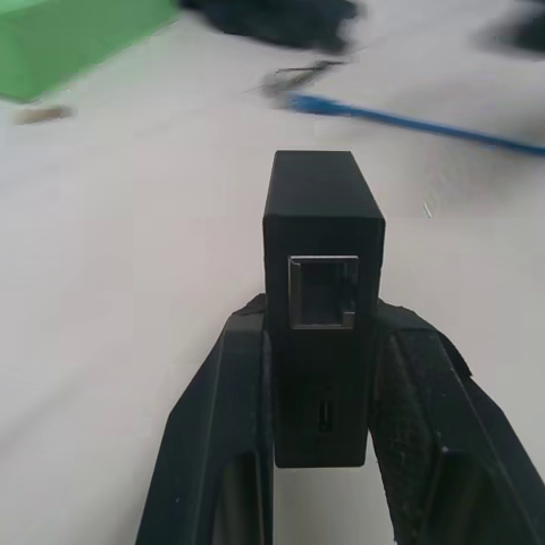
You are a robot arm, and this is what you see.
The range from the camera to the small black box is 0.073 m.
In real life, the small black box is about 0.070 m long.
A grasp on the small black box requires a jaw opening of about 0.019 m.
